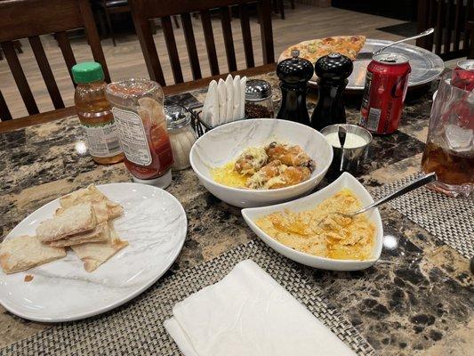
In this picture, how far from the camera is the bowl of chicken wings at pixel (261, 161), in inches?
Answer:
30.1 in
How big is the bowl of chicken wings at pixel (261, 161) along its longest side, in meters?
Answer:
0.195 m
